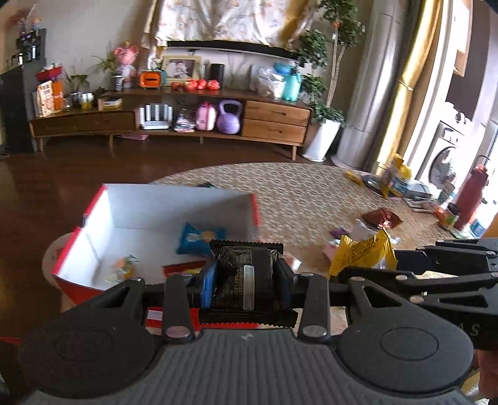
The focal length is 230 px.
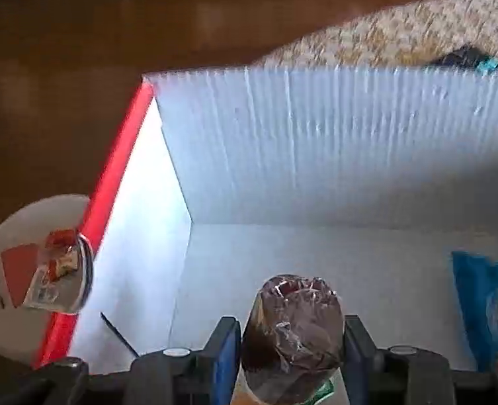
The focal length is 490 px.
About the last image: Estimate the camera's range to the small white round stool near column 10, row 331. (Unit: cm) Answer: 62.0cm
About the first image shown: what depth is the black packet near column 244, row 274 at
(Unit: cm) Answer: 12.5cm
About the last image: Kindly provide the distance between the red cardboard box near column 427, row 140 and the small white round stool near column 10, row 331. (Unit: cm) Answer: 61.4cm
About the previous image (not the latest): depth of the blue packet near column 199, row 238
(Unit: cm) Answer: 40.4cm
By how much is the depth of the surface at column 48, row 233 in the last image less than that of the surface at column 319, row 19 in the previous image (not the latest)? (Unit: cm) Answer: 65.3cm
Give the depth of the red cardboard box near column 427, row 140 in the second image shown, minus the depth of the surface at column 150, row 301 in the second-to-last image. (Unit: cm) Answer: 13.8cm
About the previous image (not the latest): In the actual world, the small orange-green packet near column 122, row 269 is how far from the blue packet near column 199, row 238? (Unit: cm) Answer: 14.5cm
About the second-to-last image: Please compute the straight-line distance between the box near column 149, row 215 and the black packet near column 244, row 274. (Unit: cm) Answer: 35.2cm
